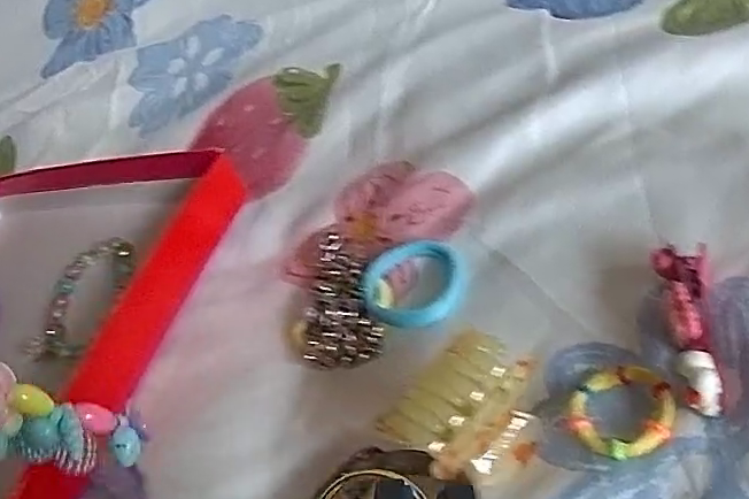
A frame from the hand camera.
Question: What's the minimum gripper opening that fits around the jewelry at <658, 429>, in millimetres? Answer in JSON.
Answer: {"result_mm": 31}

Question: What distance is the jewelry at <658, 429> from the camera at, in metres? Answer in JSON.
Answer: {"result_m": 0.181}

